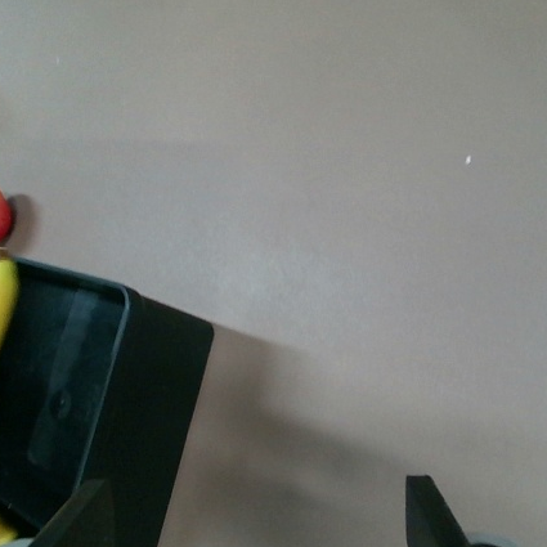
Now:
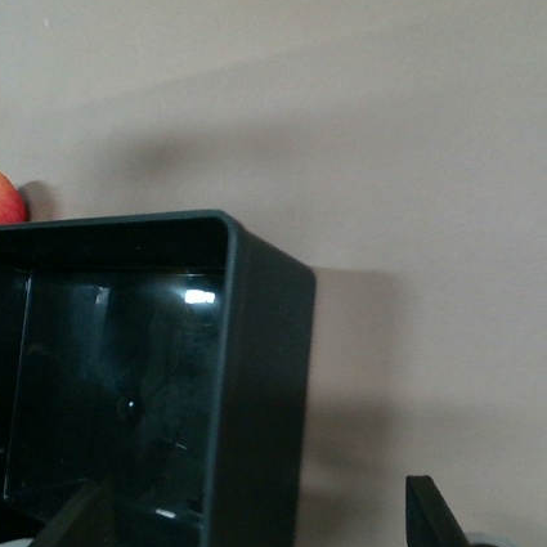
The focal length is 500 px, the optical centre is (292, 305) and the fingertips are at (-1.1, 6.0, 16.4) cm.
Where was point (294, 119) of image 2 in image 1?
[226, 200]
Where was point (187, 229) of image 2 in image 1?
[106, 289]
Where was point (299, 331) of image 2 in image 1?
[189, 376]
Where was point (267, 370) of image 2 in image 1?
[147, 404]
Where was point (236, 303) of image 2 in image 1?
[120, 358]
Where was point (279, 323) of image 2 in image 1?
[167, 371]
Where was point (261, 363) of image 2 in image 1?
[142, 400]
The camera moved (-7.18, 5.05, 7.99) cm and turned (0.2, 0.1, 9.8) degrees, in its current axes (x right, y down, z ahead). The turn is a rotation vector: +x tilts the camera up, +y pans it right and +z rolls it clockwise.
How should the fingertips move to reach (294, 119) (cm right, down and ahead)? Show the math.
Match in image 1: (226, 200)
Lens distortion: small
Corrected for the turn = (226, 200) rotated by (-0.2, -0.1, -9.8) degrees = (208, 215)
Shift in y = 215 - 119 = 96 px
Pixels from centre = 215 - 305 = -90 px
Depth = (focal length × move down - pixels from centre × move ahead) / shift = (500 × 5.05 - (-90) × 7.99) / 96 = (2525 - (-719.1)) / 96 = 3244.1 / 96 = 33.8 cm
Right of the camera = (x - centre x) × depth / focal length = (294 - 292) × 33.8 / 500 = 0.1 cm
Down from the camera = (y - centre y) × depth / focal length = (119 - 305) × 33.8 / 500 = -12.6 cm
From the fingertips = (right, down, depth) - fingertips = (0.1, -12.6, 33.8) - (-1.1, 6.0, 16.4) = (1.2, -18.6, 17.4) cm
If I closed now, would that point be between the fingertips? no
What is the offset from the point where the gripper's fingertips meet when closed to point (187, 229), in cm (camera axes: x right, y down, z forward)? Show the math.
Match in image 1: (106, 289)
Lens distortion: small
Corrected for the turn = (106, 289) rotated by (-0.2, -0.1, -9.8) degrees = (105, 323)
Shift in y = 323 - 229 = 94 px
Pixels from centre = 323 - 305 = 18 px
Depth = (focal length × move down - pixels from centre × move ahead) / shift = (500 × 5.05 - 18 × 7.99) / 94 = (2525 - 143.82) / 94 = 2381.18 / 94 = 25.3 cm
Right of the camera = (x - centre x) × depth / focal length = (187 - 292) × 25.3 / 500 = -5.3 cm
Down from the camera = (y - centre y) × depth / focal length = (229 - 305) × 25.3 / 500 = -3.8 cm
From the fingertips = (right, down, depth) - fingertips = (-5.3, -3.8, 25.3) - (-1.1, 6.0, 16.4) = (-4.2, -9.8, 8.9) cm
If I closed now, would that point be between the fingertips? no
